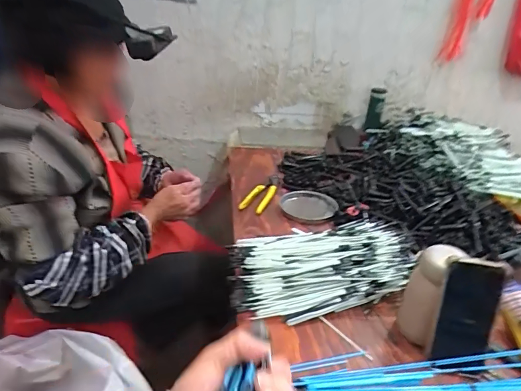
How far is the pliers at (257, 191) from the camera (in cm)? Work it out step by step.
Opposite edges: (238, 210), (279, 178)
Actual size parallel to the image plane: about 13.1 cm
Size in the image = sqrt((279 - 238)^2 + (210 - 178)^2) = 52 px
Focal length: about 390 px
Depth = focal length * actual size / size in the image = 390 * 13.1 / 52 = 98.2 cm
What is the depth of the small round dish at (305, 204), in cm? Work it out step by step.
Opposite edges: (279, 206), (338, 206)
Actual size parallel to the image plane: about 14.2 cm
Size in the image = 338 - 279 = 59 px
Depth = focal length * actual size / size in the image = 390 * 14.2 / 59 = 93.9 cm
